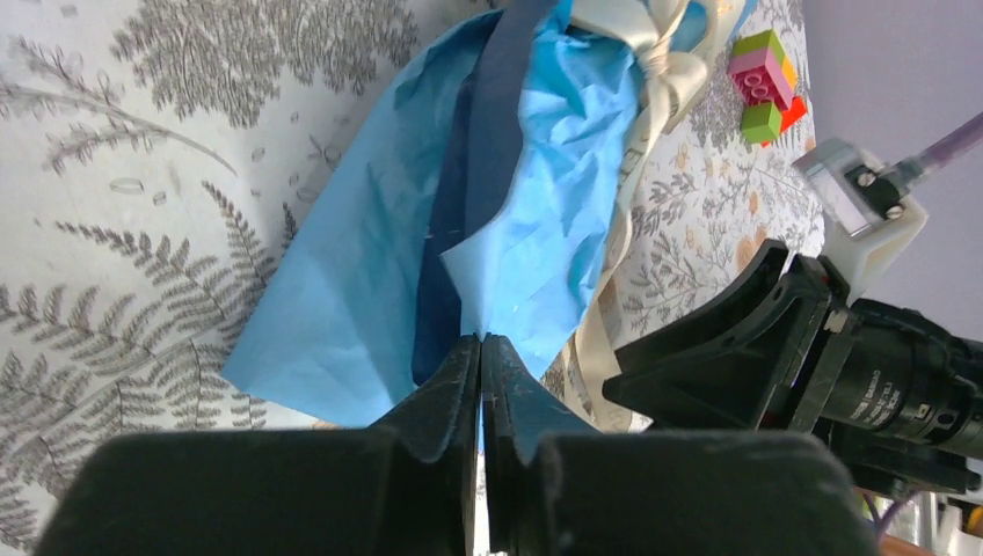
Query: width of the toy at pixel (763, 115)?
Result: 4 centimeters
Query: How far off is the toy at pixel (763, 115) from whoever took this picture?
Result: 45 centimeters
